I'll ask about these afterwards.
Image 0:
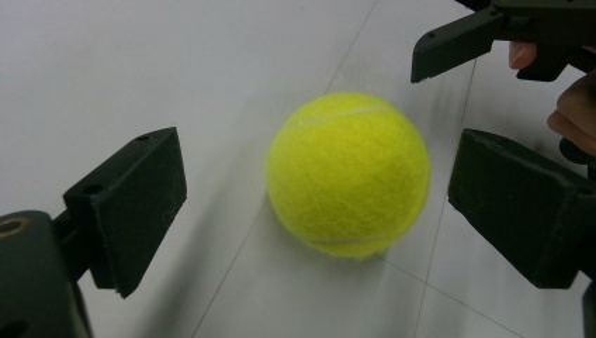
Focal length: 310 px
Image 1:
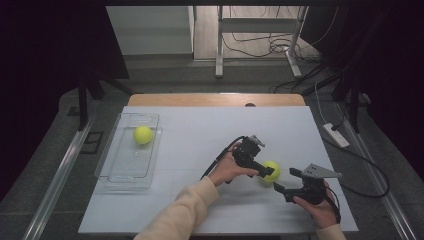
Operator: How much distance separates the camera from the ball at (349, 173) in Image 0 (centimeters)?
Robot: Maybe 9.9 centimeters.
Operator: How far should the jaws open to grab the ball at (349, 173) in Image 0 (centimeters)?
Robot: I'd estimate 6.1 centimeters.
